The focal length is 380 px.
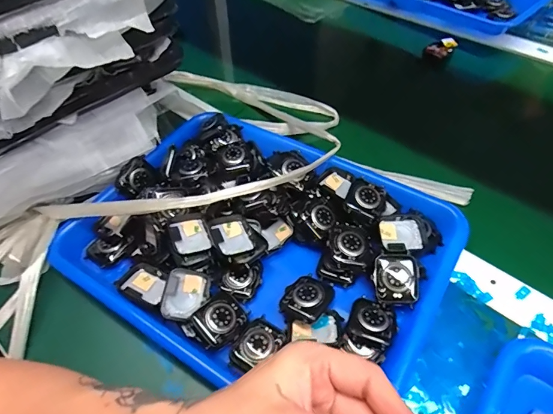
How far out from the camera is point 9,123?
30.9 cm

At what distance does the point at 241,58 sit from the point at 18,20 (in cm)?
89.3

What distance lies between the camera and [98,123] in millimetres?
374

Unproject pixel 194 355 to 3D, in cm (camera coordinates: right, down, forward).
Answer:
(-6.5, 11.8, 30.2)

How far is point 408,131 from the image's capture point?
0.93 metres

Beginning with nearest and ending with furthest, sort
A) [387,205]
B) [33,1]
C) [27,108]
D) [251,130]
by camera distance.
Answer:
[33,1] < [27,108] < [387,205] < [251,130]

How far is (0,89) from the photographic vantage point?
287 mm

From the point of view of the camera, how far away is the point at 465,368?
0.969ft

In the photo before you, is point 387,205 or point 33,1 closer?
point 33,1

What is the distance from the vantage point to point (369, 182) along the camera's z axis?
370mm

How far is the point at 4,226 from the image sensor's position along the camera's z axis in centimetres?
39.1

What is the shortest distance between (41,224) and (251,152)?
0.732 ft

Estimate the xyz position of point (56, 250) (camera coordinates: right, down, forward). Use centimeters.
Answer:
(-20.5, 4.1, 35.6)

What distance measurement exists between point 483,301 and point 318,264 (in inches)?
5.81

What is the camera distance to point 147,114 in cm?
40.2

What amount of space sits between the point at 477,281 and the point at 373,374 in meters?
0.19

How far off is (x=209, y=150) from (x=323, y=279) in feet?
0.64

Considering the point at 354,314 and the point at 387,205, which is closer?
the point at 354,314

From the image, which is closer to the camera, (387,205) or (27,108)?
(27,108)

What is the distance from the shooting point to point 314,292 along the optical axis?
326mm

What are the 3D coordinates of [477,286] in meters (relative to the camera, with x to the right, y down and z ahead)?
(0.181, 0.071, 0.340)

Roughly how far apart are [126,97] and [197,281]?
201 millimetres

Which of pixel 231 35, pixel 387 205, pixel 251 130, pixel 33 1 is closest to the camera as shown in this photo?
pixel 33 1
